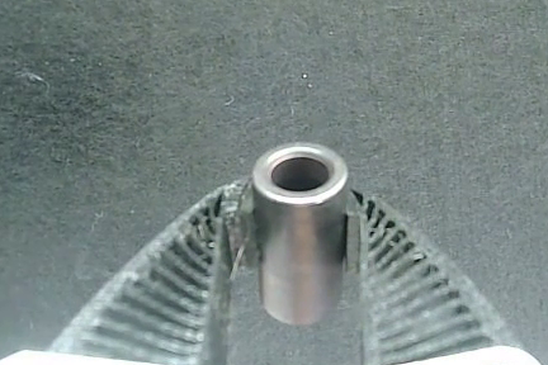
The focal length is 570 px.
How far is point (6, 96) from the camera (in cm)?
19.3
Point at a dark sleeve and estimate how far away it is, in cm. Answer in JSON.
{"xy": [298, 256], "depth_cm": 11.9}
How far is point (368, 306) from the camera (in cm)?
9.4
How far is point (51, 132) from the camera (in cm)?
19.7
